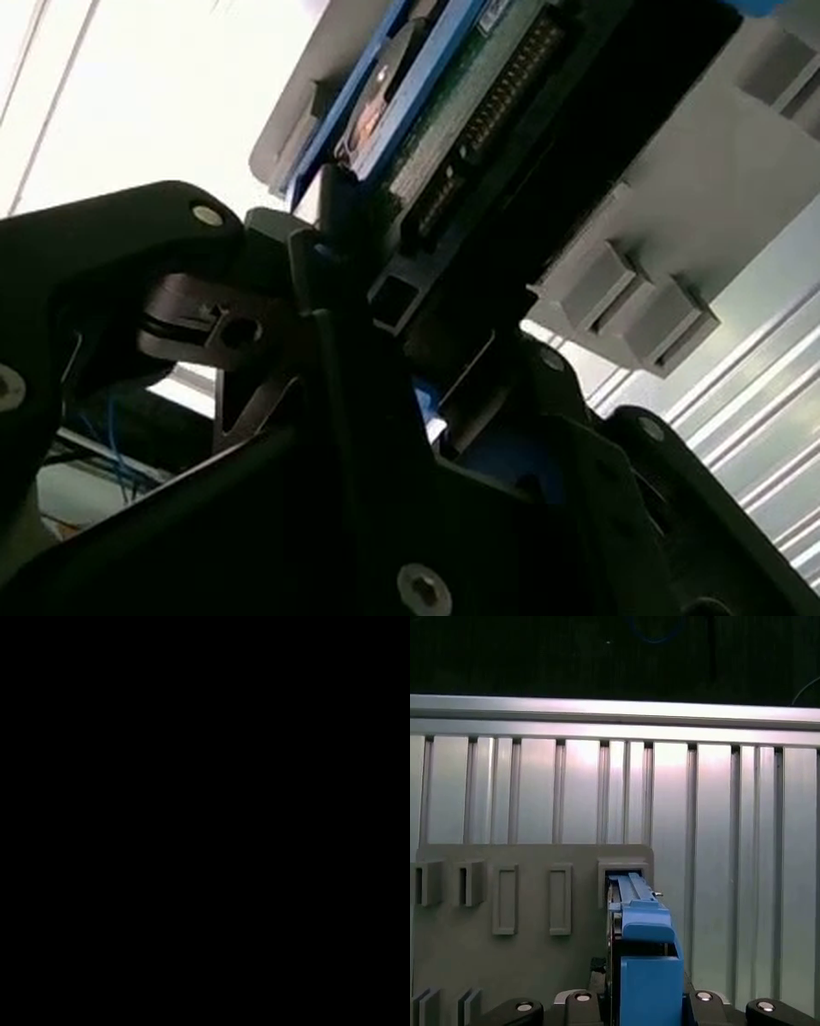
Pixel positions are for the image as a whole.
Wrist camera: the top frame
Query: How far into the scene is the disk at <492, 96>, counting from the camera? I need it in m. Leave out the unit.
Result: 0.111
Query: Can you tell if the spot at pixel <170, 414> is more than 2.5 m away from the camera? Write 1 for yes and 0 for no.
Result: 0
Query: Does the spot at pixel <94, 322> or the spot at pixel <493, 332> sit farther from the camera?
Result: spot at pixel <493, 332>
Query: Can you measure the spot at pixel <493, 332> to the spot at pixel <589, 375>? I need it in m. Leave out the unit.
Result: 0.245
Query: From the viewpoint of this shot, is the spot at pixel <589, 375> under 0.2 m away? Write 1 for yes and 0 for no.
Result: 0
